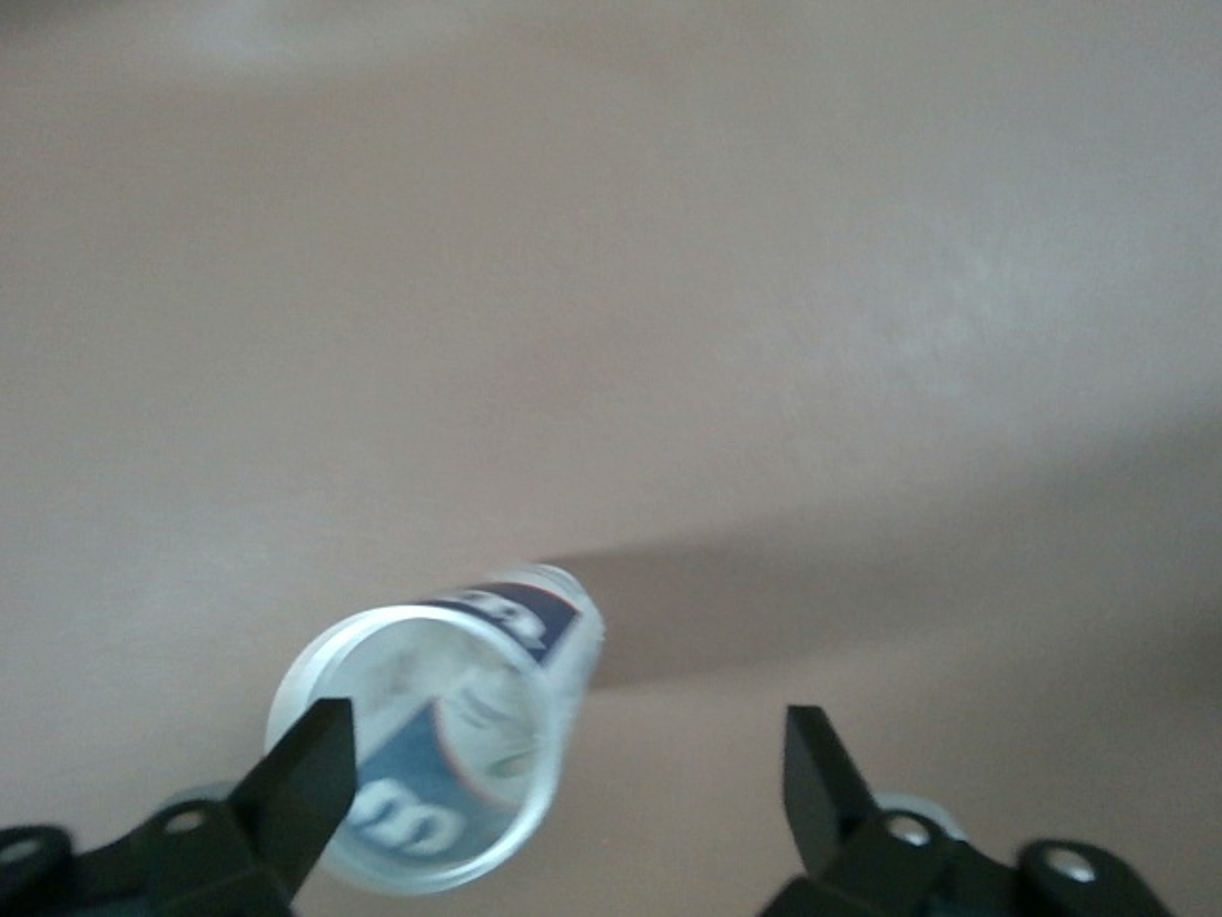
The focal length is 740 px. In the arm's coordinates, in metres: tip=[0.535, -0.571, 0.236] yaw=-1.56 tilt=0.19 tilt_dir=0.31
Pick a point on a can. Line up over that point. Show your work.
Can: pixel (464, 682)
Spot straight below the gripper: (623, 621)
Offset right in the image: about -0.040 m
Offset up in the image: about 0.002 m
Image right, in the arm's axes = (cos(yaw), sin(yaw)) = (cos(-1.56), sin(-1.56)) = (0.011, -1.000)
Image up, in the arm's axes = (-sin(yaw), cos(yaw)) = (1.000, 0.011)
Move = offset right * image right + offset up * image up = -0.040 * (0.011, -1.000) + 0.002 * (1.000, 0.011) = (0.002, 0.040) m
New position = tip + move = (0.535, -0.571) + (0.002, 0.040) = (0.537, -0.531) m
Distance to move = sqrt(0.002^2 + 0.040^2) = 0.040 m
Already lined up (within 0.02 m)? 0.040 >= 0.02, so no
